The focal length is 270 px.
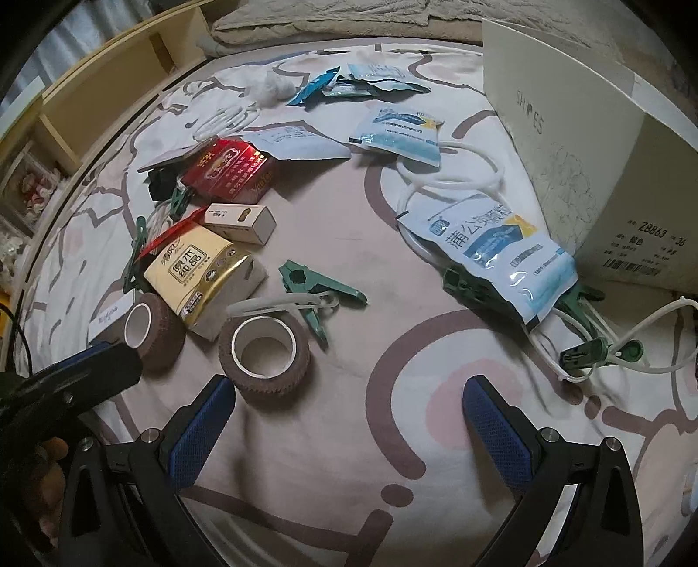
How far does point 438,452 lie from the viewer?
0.336 feet

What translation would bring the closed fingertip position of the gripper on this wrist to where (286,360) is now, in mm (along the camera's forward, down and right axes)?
(2, -6, -34)

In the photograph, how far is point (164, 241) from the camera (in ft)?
0.49

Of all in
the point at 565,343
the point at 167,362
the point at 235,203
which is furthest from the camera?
the point at 235,203

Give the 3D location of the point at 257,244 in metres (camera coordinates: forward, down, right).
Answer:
(0.168, -0.037, -0.062)

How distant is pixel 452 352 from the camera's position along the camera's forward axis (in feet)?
0.40

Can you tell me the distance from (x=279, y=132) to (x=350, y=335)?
0.568 ft

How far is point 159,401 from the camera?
0.423 feet

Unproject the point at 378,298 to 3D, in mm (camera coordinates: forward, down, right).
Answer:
(140, -1, 14)

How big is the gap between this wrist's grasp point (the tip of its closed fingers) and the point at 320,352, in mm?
20

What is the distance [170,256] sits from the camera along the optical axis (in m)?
0.14

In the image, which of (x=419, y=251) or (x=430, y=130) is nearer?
(x=419, y=251)

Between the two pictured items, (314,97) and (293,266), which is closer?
(293,266)

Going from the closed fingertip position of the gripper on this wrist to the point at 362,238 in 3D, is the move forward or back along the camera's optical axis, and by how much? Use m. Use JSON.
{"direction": "forward", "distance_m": 0.029}

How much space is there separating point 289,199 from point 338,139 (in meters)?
0.09

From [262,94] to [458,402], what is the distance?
1.300 ft

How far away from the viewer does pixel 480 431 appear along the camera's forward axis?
0.293 feet

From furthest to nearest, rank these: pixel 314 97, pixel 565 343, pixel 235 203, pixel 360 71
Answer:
pixel 314 97
pixel 360 71
pixel 235 203
pixel 565 343

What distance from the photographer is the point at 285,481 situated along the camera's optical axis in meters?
0.10

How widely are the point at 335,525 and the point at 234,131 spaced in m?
0.38

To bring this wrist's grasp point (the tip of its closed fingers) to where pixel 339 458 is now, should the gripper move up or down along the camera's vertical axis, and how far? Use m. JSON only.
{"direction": "down", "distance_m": 0.036}

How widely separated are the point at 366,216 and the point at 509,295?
0.10 metres

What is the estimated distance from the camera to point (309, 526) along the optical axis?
0.09 meters

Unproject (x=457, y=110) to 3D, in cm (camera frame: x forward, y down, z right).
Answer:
(22.1, -20.6, 11.4)

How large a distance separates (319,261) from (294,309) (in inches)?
1.42

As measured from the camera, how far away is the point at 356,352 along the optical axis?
0.13 m

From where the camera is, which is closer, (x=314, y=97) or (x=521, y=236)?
(x=521, y=236)
